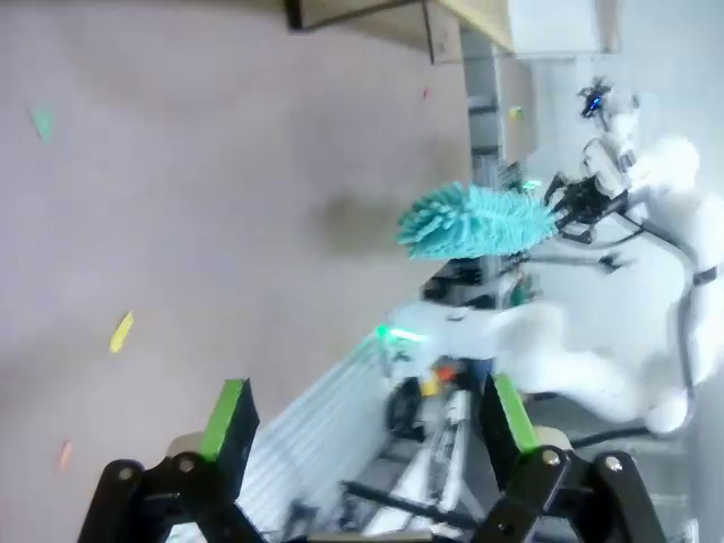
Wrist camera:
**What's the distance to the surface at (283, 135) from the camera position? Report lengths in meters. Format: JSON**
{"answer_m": 0.399}

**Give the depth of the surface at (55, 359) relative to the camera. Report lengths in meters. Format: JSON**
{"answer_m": 0.219}

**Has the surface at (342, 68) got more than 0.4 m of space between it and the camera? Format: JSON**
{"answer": true}

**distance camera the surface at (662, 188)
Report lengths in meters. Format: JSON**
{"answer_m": 0.561}

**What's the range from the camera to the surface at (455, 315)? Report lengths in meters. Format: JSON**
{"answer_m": 0.938}

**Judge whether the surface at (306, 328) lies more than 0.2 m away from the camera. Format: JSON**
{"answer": true}

